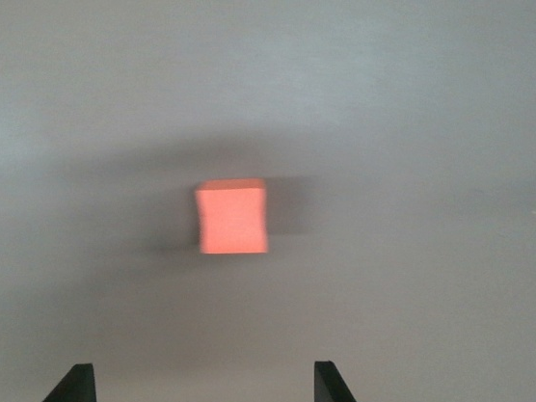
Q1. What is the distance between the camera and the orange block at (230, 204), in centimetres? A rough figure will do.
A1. 35 cm

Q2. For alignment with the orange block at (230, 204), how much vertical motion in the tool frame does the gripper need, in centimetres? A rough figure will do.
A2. 6 cm up

